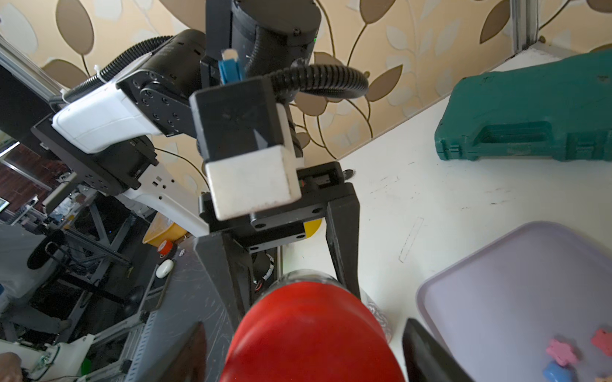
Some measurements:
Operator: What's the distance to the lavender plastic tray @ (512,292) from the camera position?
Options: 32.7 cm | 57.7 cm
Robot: 32.7 cm
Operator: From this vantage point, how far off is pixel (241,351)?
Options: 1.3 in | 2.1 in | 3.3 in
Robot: 3.3 in
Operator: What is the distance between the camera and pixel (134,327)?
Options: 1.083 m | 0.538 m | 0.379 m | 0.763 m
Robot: 0.763 m
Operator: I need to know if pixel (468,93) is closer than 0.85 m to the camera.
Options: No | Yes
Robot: Yes
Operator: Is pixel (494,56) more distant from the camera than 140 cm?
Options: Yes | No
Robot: No
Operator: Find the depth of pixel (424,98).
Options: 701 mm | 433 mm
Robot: 701 mm
